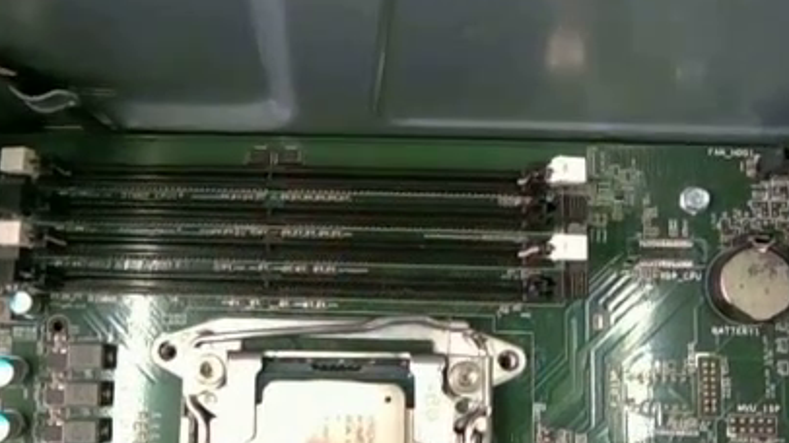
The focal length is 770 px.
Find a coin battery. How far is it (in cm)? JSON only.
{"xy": [753, 282], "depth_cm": 20.6}
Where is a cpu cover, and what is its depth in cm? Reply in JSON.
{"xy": [333, 348], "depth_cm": 21.1}
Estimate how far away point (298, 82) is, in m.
0.190
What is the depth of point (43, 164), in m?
0.211
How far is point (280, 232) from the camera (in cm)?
21.7
